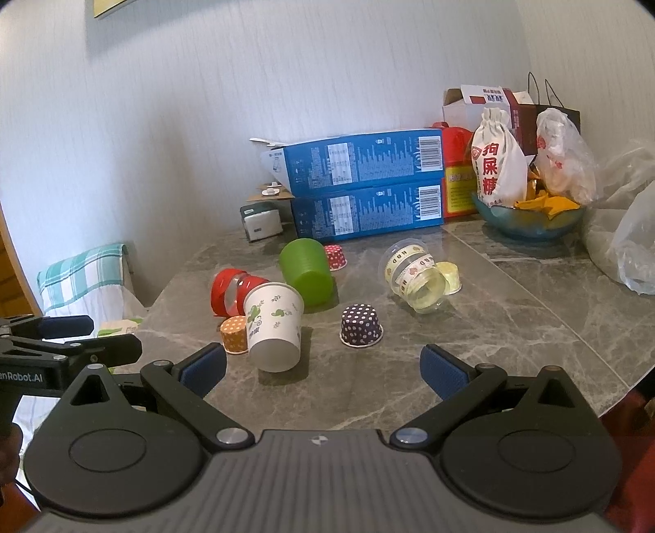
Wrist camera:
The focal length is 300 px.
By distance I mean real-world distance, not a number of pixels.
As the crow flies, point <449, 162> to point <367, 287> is 346 millimeters.
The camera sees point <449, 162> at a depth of 566 millimeters.
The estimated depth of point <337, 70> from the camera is 682 millimeters.
